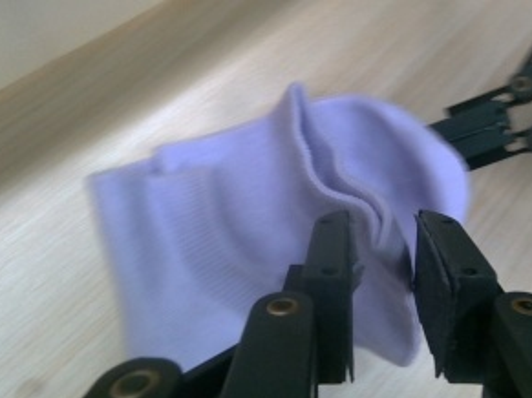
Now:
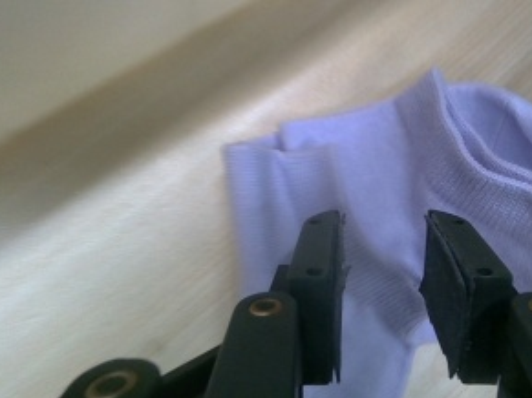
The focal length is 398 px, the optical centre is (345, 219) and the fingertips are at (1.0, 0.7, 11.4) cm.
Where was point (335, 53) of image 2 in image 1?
[214, 74]
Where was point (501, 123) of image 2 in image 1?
[378, 132]
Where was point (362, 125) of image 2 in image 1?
[240, 142]
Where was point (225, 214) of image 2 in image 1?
[100, 242]
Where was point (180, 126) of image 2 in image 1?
[47, 157]
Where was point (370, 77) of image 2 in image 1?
[251, 95]
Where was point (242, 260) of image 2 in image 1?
[123, 287]
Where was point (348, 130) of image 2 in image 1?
[226, 149]
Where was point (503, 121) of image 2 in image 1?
[380, 130]
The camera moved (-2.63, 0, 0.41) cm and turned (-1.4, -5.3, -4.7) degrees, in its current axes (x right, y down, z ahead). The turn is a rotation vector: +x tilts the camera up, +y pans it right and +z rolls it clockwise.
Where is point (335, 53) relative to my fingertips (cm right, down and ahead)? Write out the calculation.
Same point in image 1: (214, 74)
Lens distortion: small
Without the rotation = (214, 74) rotated by (1.4, 5.3, 4.7) degrees = (265, 58)
Shift in x = 265 - 335 = -70 px
Pixels from centre = 265 - 345 = -80 px
Depth = (focal length * move right - pixels from centre * move ahead) / shift = (398 * (-2.63) - (-80) * 0.41) / (-70) = (-1046.74 - (-32.8)) / (-70) = -1013.94 / (-70) = 14.5 cm
Right of the camera = (x - centre x) * depth / focal length = (335 - 345) * 14.5 / 398 = -0.4 cm
Down from the camera = (y - centre y) * depth / focal length = (53 - 219) * 14.5 / 398 = -6.0 cm
From the fingertips = (right, down, depth) - fingertips = (-0.4, -6.0, 14.5) - (1.0, 0.7, 11.4) = (-1.4, -6.7, 3.1) cm
Would closing now pinch that exact spot? no
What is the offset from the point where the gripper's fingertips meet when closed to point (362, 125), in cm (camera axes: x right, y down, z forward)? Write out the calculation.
Same point in image 1: (240, 142)
Lens distortion: small
Without the rotation = (240, 142) rotated by (1.4, 5.3, 4.7) degrees = (285, 127)
Shift in x = 285 - 362 = -77 px
Pixels from centre = 285 - 345 = -60 px
Depth = (focal length * move right - pixels from centre * move ahead) / shift = (398 * (-2.63) - (-60) * 0.41) / (-77) = (-1046.74 - (-24.6)) / (-77) = -1022.14 / (-77) = 13.3 cm
Right of the camera = (x - centre x) * depth / focal length = (362 - 345) * 13.3 / 398 = 0.6 cm
Down from the camera = (y - centre y) * depth / focal length = (125 - 219) * 13.3 / 398 = -3.1 cm
From the fingertips = (right, down, depth) - fingertips = (0.6, -3.1, 13.3) - (1.0, 0.7, 11.4) = (-0.4, -3.8, 1.9) cm
Would closing now pinch that exact spot? no
